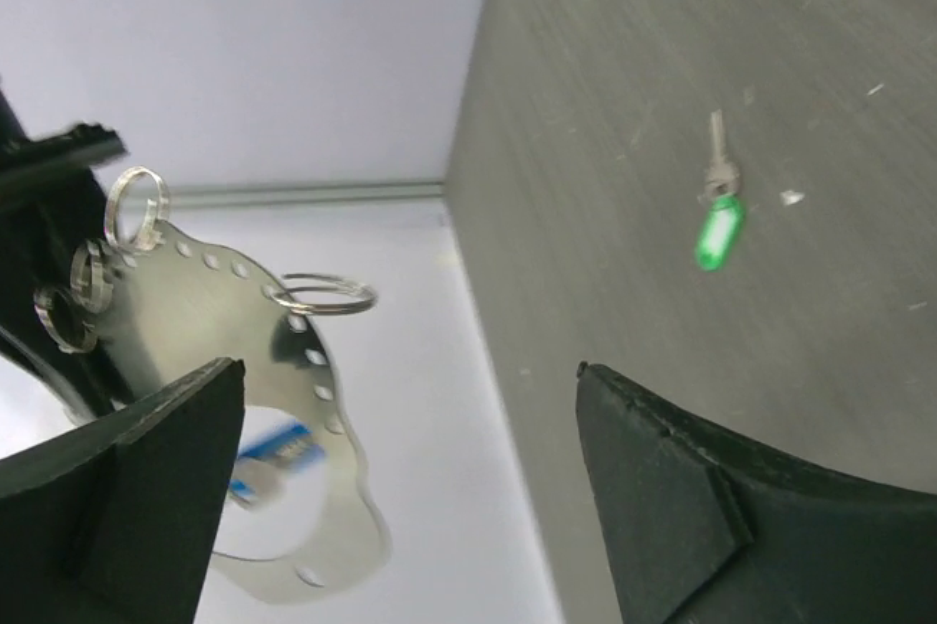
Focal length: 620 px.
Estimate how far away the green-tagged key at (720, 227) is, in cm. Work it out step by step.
Real size ~ 5.0 cm
Edges: (704, 270), (734, 195)
Apparent size = sqrt((734 - 704)**2 + (270 - 195)**2) = 81 px
Depth = focal length * real size / apparent size = 620 * 5.0 / 81 = 38.3 cm
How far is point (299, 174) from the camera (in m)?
0.969
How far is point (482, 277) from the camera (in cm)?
84.2
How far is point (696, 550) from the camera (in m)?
0.086
